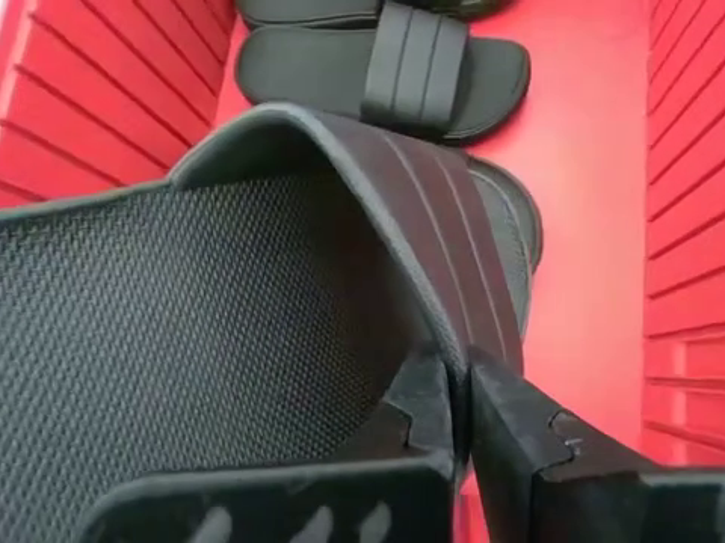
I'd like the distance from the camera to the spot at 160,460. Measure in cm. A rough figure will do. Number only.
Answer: 14
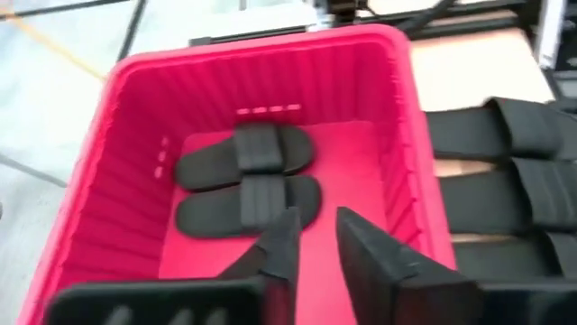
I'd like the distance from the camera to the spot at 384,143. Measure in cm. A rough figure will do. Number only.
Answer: 47
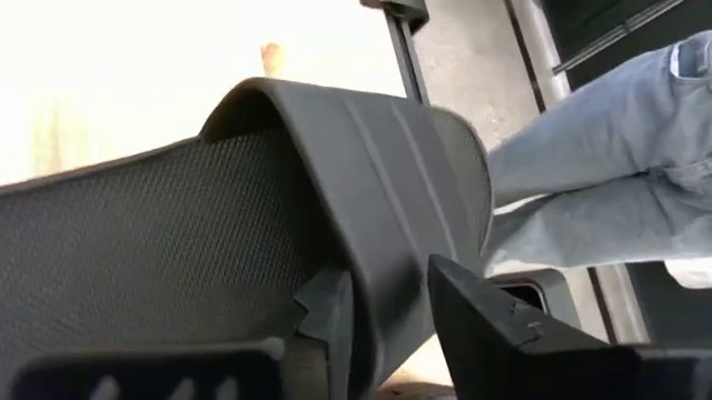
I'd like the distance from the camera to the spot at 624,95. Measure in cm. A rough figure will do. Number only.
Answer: 62
